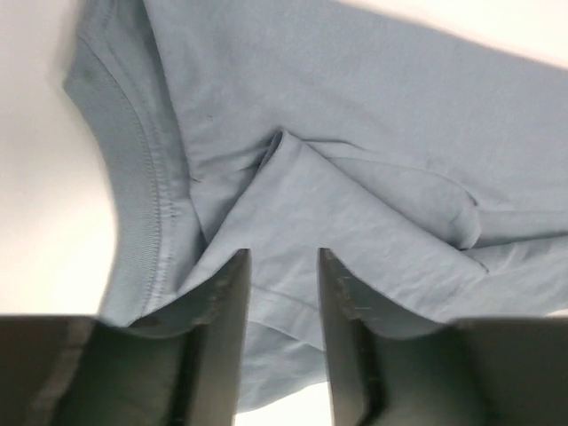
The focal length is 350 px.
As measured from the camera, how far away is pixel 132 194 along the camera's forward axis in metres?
0.176

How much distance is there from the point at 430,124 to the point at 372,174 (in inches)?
2.17

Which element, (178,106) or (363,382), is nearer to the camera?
(363,382)

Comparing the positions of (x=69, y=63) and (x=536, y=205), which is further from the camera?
(x=536, y=205)

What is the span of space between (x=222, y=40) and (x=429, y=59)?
13.3cm

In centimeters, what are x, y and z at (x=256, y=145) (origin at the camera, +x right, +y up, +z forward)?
(-1.7, 3.9, 19.3)

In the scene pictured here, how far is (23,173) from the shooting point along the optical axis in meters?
0.157

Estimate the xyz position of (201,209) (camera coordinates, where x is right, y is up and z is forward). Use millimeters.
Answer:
(-47, 3, 191)

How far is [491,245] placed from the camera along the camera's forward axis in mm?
317

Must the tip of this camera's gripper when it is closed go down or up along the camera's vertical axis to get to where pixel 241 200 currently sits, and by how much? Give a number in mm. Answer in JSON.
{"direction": "up", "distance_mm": 27}

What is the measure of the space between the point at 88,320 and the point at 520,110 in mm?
328

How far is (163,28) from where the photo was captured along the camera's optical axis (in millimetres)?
153

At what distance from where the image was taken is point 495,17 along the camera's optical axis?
0.762 feet

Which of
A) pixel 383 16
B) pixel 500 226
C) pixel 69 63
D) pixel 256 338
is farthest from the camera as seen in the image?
pixel 500 226

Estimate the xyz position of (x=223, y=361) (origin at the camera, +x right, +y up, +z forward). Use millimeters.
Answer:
(-16, -37, 87)

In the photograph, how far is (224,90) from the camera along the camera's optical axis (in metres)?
0.176

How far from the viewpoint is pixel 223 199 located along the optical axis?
195 millimetres

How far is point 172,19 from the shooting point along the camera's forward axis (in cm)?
15.3

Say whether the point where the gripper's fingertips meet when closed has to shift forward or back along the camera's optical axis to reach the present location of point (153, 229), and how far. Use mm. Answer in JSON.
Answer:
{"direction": "forward", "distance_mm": 35}

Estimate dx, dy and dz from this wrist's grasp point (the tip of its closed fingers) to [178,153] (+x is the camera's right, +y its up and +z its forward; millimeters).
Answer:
(-54, 50, 29)

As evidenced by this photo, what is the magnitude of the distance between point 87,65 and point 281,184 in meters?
0.112

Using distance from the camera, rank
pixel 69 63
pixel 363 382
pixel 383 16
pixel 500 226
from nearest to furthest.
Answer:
1. pixel 363 382
2. pixel 69 63
3. pixel 383 16
4. pixel 500 226

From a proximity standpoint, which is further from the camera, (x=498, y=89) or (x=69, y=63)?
(x=498, y=89)

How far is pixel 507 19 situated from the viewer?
9.32 inches

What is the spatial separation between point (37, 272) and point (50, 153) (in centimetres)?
6.1

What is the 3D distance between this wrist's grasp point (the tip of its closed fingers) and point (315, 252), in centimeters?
8.3

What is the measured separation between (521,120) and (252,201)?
0.232 meters
